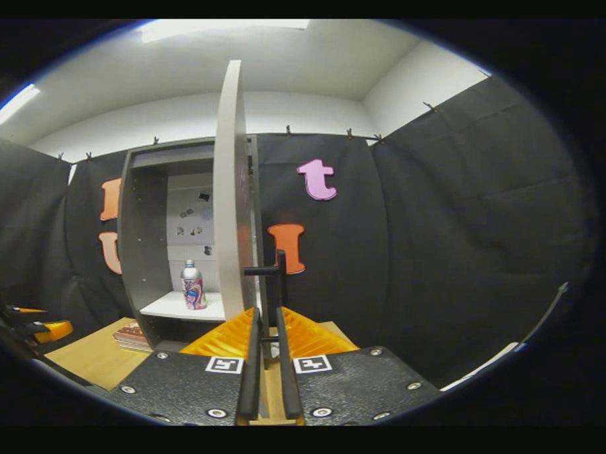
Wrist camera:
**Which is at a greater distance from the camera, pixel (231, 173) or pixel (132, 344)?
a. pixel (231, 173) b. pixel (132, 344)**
b.

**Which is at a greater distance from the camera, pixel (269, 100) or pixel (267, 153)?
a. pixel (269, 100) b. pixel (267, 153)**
a.

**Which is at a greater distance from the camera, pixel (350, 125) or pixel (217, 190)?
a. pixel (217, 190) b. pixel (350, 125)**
b.

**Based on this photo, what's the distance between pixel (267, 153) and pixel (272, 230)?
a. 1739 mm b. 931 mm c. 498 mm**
c.

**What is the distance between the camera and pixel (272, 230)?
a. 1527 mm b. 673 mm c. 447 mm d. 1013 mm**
d.

